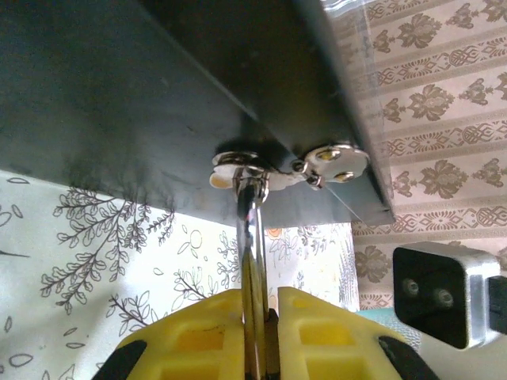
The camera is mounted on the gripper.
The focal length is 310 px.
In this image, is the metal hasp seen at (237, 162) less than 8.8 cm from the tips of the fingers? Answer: yes
